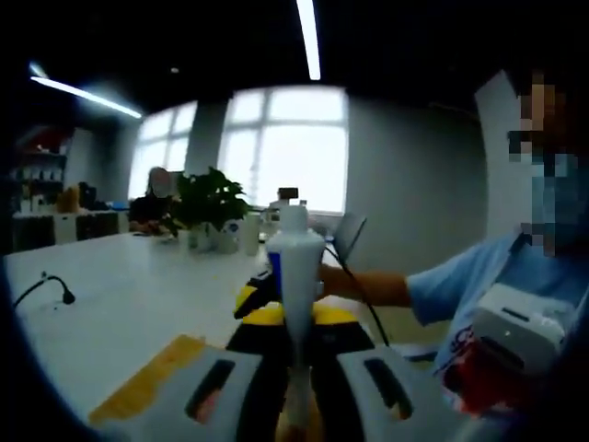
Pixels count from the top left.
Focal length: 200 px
Prompt: Now find how far the surface at column 192, row 255 is from the surface at column 230, row 194.
A. 330 millimeters B. 579 millimeters
Response: A. 330 millimeters

Prompt: Now find how far the surface at column 298, row 236 is from the surface at column 318, row 178.
A. 1493 millimeters B. 3740 millimeters C. 2363 millimeters D. 943 millimeters
Response: C. 2363 millimeters

Prompt: Now find how far the surface at column 427, row 195 is from the surface at column 151, row 282.
A. 5605 millimeters B. 3906 millimeters C. 8043 millimeters D. 2722 millimeters
Response: D. 2722 millimeters

Prompt: how about the surface at column 277, row 107, is it farther than 4000 millimeters from the camera
A. No B. Yes
Response: A. No

